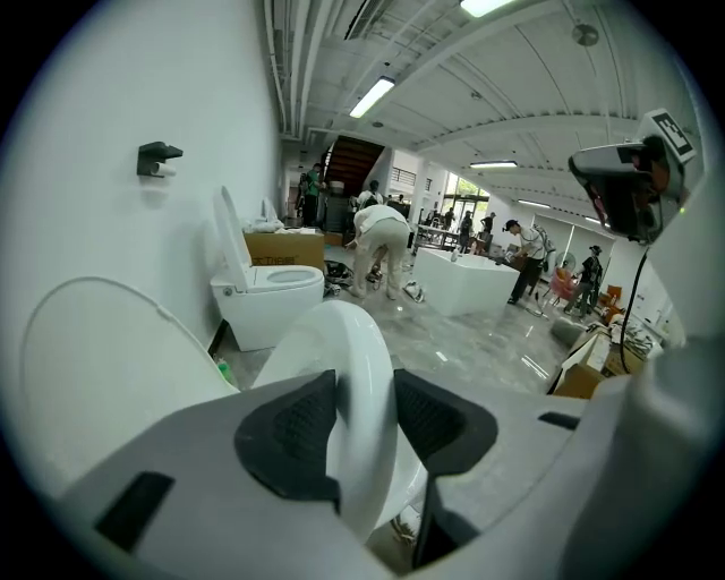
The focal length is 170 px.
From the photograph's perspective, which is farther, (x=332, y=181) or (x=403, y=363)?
(x=332, y=181)

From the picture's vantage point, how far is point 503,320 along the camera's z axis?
188.2 centimetres

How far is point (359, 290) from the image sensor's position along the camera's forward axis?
1850 mm

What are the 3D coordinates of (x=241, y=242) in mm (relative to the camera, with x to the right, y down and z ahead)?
(-824, -300, 982)

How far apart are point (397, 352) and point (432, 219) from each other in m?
5.613

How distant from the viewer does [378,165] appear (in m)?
4.340

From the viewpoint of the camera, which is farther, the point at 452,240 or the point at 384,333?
the point at 452,240

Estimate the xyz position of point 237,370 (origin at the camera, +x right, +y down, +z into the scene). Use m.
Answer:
(-0.768, 0.499, 0.830)

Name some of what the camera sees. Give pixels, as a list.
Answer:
- bare industrial ceiling (486,68)

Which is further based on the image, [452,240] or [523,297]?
[452,240]

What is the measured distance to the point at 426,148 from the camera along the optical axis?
3463mm

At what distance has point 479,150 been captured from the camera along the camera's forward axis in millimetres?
3004

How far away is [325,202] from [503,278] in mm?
4042

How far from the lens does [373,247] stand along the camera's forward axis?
64.08 inches

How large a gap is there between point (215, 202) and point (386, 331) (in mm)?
1440

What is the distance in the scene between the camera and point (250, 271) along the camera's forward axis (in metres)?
1.006

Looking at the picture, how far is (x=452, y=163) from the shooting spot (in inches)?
168.59

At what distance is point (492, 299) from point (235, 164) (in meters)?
3.228
